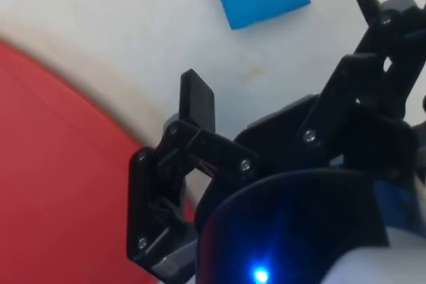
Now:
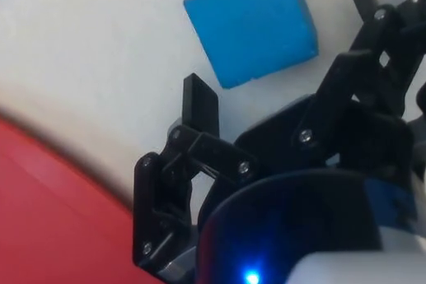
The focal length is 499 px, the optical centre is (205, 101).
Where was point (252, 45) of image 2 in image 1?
out of view
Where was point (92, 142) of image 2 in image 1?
[102, 79]
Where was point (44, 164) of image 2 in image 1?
[63, 95]
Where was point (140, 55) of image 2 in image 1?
[152, 3]
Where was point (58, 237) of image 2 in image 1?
[62, 167]
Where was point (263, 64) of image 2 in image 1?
[265, 9]
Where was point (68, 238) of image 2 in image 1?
[72, 168]
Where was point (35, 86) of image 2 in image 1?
[54, 27]
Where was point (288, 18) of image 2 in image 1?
out of view
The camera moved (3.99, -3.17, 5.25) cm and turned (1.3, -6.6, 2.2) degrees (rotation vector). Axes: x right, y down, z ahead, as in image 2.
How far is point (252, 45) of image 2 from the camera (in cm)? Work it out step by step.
Same point in image 1: out of view, so can't triangulate
Estimated depth ~ 23.5 cm
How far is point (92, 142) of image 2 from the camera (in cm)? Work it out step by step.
Same point in image 1: (102, 79)
Lens distortion: small
Without the rotation = (102, 79) rotated by (-1.3, 6.6, -2.2) degrees = (160, 93)
Shift in x = 160 - 92 = 68 px
Pixels from centre = 160 - 205 = -45 px
Depth = (focal length * move right - pixels from centre * move ahead) / shift = (499 * 3.99 - (-45) * 5.25) / 68 = (1991.01 - (-236.25)) / 68 = 2227.26 / 68 = 32.8 cm
